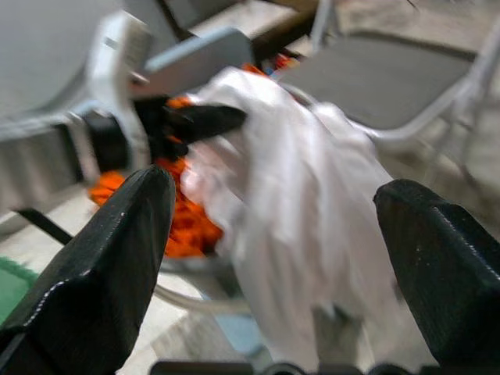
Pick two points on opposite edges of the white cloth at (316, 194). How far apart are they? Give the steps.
Physical size ≈ 20.6 cm
Endpoints: (218, 247), (377, 162)
Apparent size = sqrt((377 - 218)^2 + (247 - 162)^2) = 180 px
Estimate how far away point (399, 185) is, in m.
0.094
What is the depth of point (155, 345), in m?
0.869
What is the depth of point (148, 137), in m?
0.250
